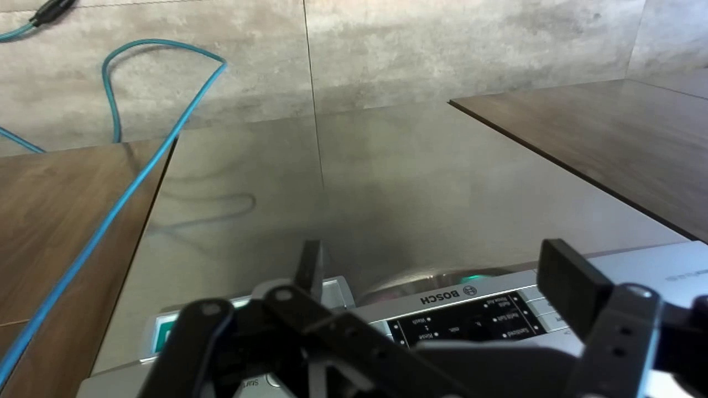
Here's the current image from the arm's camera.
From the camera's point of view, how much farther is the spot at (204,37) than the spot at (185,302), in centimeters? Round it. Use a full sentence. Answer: The camera's distance to the spot at (204,37) is greater than its distance to the spot at (185,302) by 47 cm.
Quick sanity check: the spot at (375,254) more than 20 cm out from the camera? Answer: Yes.
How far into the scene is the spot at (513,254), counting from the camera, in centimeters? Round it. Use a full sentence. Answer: From the viewpoint of this photo, the spot at (513,254) is 42 cm away.
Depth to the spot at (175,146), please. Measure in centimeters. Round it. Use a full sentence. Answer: The spot at (175,146) is at a depth of 77 cm.
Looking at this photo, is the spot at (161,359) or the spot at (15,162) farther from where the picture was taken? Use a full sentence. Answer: Of the spot at (161,359) and the spot at (15,162), the more distant from the viewpoint is the spot at (15,162).
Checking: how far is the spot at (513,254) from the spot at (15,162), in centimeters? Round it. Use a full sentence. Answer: The actual distance between the spot at (513,254) and the spot at (15,162) is close to 87 cm.
